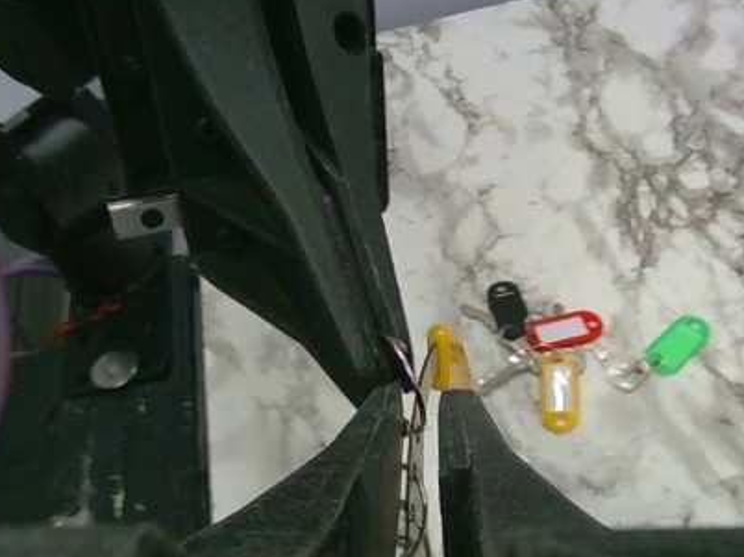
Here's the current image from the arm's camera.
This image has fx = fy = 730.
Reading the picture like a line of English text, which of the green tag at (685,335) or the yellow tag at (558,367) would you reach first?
the yellow tag
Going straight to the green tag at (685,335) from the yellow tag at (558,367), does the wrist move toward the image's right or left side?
right
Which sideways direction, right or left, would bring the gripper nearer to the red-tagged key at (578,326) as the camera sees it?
right
